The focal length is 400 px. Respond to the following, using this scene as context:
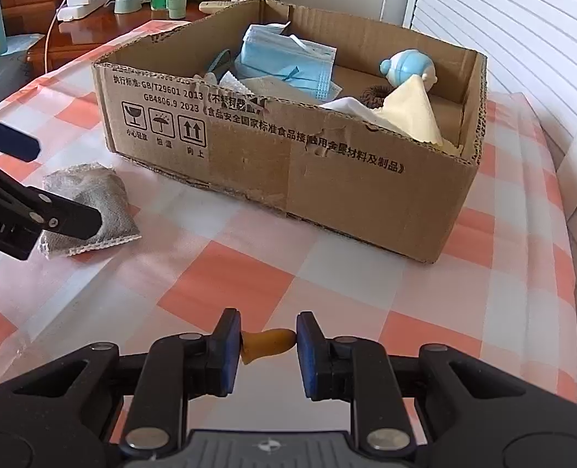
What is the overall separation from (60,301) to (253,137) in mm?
144

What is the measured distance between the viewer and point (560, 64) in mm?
386

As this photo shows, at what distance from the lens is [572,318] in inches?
8.55

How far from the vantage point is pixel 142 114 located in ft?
0.826

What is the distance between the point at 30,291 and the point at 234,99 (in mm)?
161

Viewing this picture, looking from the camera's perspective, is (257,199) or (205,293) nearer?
(205,293)

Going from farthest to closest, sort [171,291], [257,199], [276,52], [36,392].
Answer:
[276,52] > [257,199] > [171,291] > [36,392]

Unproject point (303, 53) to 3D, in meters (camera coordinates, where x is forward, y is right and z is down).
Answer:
(0.333, 0.015, -0.158)

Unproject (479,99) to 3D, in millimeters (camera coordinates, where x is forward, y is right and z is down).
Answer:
(258, 137, -94)

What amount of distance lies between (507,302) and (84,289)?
24.8 centimetres

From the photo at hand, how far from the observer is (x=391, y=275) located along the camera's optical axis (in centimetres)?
23.3

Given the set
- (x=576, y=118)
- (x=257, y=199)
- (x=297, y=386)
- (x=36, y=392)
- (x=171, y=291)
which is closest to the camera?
(x=36, y=392)

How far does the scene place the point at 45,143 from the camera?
0.305 m

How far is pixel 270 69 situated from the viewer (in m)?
0.334

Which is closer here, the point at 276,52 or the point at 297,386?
the point at 297,386

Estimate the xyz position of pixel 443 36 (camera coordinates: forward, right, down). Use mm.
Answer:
(730, 324, -403)

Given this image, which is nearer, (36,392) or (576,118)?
(36,392)

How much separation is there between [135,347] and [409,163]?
16.5 cm

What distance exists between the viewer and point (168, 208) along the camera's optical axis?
0.260 metres

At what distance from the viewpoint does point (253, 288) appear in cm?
22.2

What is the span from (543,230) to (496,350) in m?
0.131

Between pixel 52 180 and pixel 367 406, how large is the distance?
244 millimetres

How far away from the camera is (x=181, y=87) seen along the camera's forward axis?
224 mm
